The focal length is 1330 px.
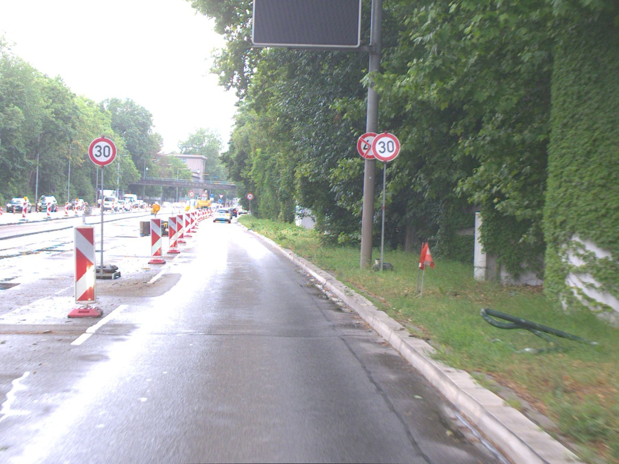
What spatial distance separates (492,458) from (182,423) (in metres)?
2.24

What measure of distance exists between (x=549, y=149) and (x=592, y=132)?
363 cm

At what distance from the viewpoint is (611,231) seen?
18.1 metres

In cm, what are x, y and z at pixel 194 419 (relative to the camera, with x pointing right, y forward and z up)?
(-84, 963, -135)

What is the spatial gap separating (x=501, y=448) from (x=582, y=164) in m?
10.9

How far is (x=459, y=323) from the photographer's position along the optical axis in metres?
16.1

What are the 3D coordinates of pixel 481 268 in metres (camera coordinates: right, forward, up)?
(3.67, 28.28, -0.78)

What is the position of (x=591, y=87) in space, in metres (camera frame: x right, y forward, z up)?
(3.94, 18.58, 2.01)

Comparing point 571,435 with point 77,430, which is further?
point 77,430

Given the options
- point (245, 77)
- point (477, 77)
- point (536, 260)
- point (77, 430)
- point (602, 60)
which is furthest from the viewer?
point (245, 77)

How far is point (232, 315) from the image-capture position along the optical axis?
1890 centimetres

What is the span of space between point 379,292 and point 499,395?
40.3 ft

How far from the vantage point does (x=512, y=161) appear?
22.2 metres

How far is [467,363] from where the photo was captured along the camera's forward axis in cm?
1150

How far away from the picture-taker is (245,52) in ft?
160

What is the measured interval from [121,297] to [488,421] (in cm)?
1323

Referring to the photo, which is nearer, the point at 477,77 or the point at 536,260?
the point at 477,77

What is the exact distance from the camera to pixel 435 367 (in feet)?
40.2

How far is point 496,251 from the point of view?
86.4 ft

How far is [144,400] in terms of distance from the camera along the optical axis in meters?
10.5

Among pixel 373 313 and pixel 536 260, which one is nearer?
pixel 373 313

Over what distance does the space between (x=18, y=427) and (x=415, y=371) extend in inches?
201

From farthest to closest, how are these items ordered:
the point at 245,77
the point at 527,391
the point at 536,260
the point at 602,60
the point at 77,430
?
the point at 245,77, the point at 536,260, the point at 602,60, the point at 527,391, the point at 77,430
